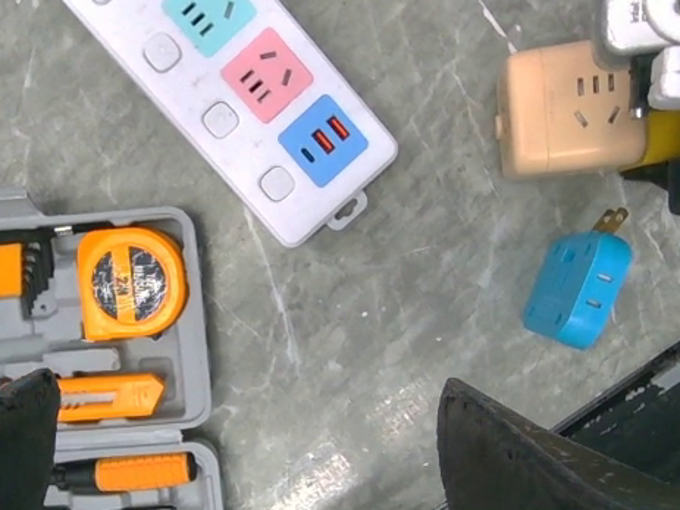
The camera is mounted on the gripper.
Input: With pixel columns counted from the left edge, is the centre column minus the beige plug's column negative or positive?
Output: negative
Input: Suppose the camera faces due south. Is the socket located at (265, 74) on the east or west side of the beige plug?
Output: east
